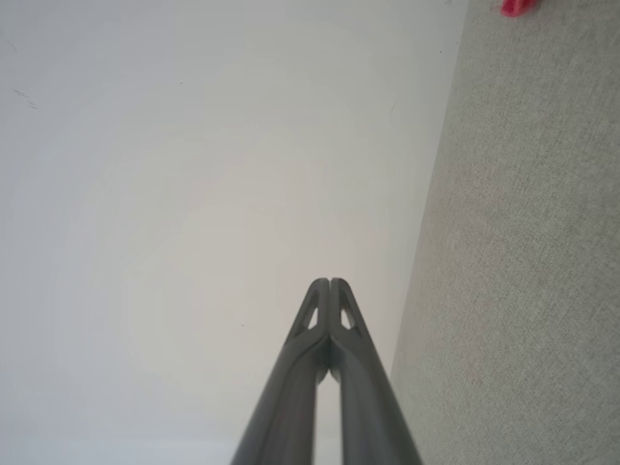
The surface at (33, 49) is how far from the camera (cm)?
44.8
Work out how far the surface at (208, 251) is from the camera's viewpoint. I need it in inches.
23.6
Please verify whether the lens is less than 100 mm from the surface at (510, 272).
No.
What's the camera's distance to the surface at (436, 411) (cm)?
31.1
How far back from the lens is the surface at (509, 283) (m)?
0.198
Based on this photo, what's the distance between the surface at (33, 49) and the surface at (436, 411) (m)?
0.692
